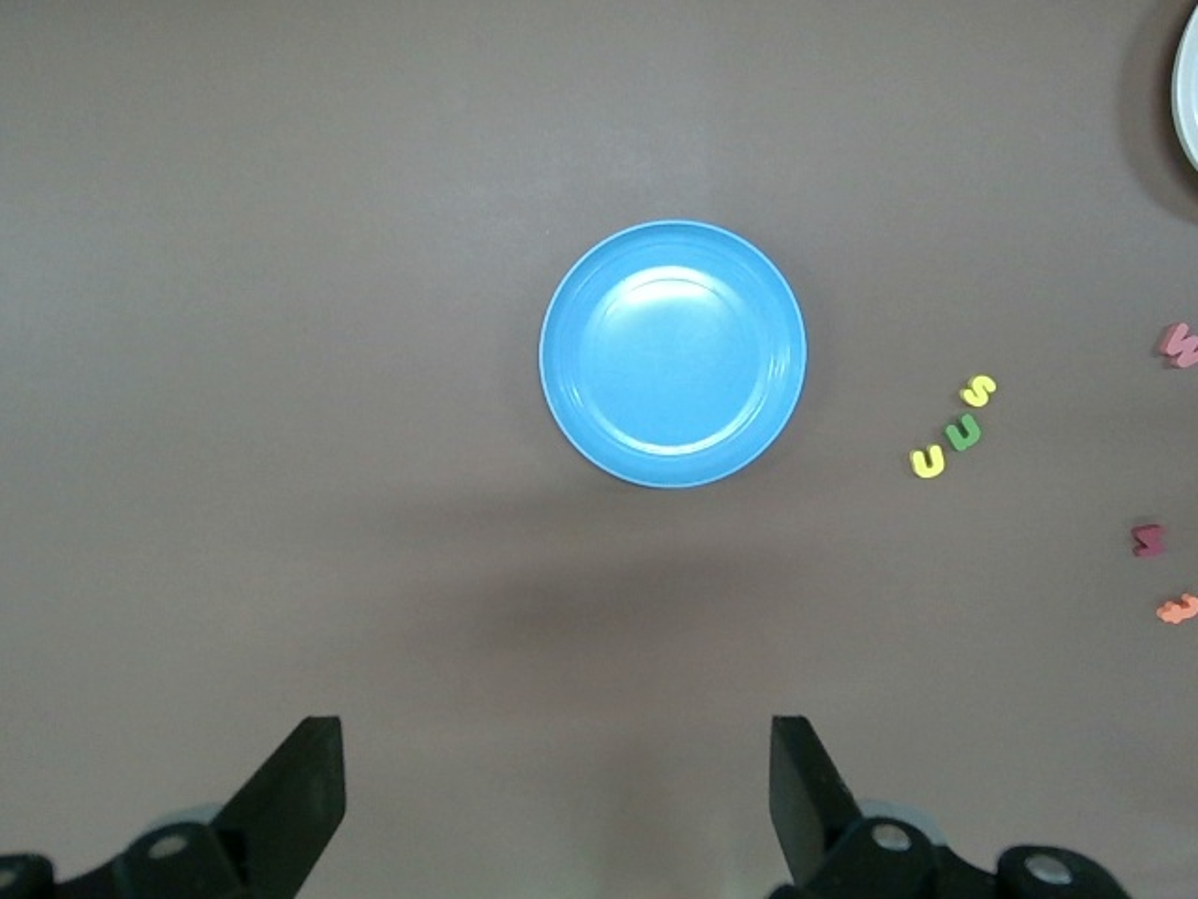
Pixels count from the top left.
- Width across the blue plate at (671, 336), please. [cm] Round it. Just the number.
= 20
